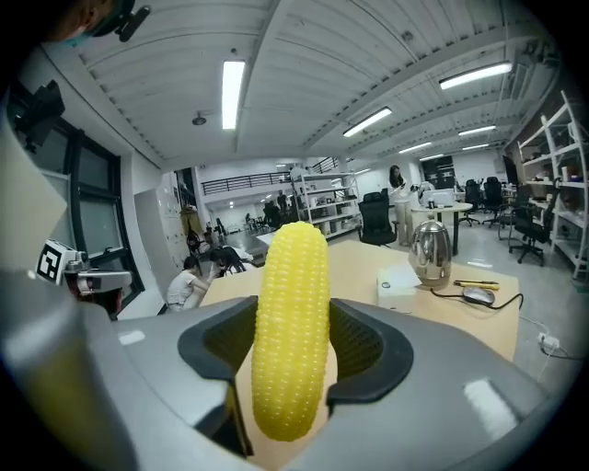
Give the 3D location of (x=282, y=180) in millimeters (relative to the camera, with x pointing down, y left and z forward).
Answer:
(-1752, 474, 4919)

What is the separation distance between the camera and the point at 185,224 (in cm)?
285.7

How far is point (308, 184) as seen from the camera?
11.358 feet

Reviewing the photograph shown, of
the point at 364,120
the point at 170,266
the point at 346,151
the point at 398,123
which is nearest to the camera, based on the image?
the point at 170,266

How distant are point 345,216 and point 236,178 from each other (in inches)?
154.57

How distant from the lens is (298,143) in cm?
342.1

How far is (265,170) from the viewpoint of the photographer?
197.36 inches

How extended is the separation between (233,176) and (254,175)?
763 mm

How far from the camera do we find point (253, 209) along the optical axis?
4840 mm

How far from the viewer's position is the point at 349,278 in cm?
53.6

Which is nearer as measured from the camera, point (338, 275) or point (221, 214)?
point (338, 275)

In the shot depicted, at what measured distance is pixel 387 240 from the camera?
66.90 inches

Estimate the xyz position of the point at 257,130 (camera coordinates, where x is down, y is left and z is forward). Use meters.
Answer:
(-2.018, 0.775, 2.447)

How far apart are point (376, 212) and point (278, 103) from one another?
7.877 ft

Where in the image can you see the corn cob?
(290,332)

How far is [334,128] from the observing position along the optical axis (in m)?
2.568

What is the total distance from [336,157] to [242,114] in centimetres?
342.6

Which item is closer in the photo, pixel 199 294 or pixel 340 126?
pixel 199 294
